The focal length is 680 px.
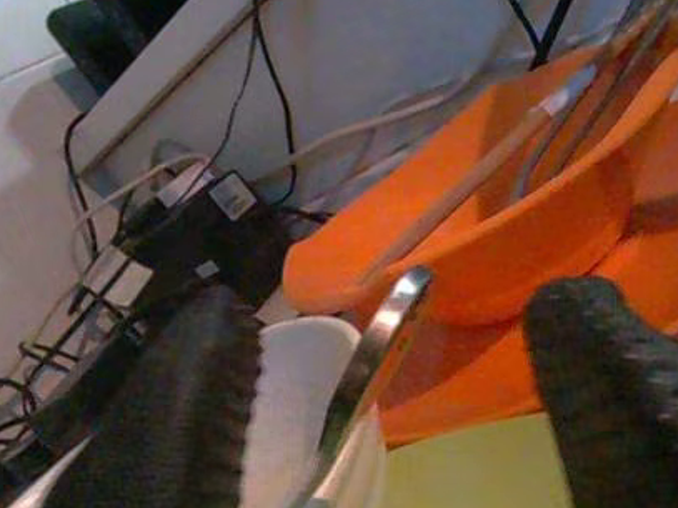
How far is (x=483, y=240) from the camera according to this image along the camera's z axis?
0.214 meters

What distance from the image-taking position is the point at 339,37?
1.675ft

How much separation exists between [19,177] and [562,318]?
0.728m

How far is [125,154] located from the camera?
73.3cm

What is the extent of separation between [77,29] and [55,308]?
0.982 ft

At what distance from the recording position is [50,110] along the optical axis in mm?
762

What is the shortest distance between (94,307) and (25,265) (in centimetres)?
13.5

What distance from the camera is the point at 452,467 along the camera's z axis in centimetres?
19.9

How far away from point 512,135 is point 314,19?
274 millimetres

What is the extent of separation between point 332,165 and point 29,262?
341 mm

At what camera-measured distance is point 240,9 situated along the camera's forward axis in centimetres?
53.8

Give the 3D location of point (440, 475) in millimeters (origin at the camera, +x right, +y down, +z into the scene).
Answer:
(31, 67, 200)

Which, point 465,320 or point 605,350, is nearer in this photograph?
point 605,350

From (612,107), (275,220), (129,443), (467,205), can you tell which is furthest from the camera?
(275,220)

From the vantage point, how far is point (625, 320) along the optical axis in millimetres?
82

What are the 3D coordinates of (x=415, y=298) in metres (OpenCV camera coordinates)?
(0.012, 0.007, 0.107)

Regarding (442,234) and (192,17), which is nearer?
(442,234)

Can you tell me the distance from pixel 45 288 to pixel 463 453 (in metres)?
0.599

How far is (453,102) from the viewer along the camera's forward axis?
491 millimetres

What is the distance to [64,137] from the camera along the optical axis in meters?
0.763

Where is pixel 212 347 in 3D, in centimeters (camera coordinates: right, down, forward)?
(-1.6, 1.2, 8.2)

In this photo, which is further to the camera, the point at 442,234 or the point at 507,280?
the point at 442,234

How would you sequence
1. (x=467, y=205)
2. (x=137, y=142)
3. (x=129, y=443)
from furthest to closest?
(x=137, y=142)
(x=467, y=205)
(x=129, y=443)
